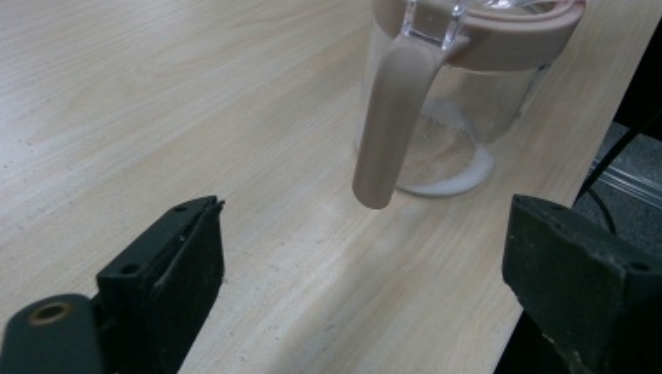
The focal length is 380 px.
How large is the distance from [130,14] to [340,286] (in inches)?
10.46

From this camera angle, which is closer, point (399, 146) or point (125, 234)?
point (399, 146)

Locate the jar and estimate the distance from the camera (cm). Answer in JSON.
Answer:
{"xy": [451, 92], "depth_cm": 14.3}

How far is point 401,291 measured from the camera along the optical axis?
0.159 m

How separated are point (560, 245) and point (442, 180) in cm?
11.1

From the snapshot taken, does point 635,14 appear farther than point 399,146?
Yes

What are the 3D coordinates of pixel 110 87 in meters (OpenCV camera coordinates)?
(-0.135, -0.061, 0.229)

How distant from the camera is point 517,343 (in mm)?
147

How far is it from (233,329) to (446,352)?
83mm

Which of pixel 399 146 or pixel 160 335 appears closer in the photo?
pixel 160 335

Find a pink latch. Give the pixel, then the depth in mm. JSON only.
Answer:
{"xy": [390, 128], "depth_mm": 126}

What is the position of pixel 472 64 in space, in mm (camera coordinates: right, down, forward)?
(49, -42, 129)

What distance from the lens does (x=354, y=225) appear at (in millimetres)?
179

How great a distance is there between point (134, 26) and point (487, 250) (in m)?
0.281

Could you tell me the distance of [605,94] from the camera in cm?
26.6

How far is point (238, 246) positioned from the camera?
167 millimetres

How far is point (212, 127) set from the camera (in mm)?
214

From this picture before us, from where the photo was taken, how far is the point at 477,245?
0.176 meters

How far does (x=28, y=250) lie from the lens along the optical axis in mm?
158
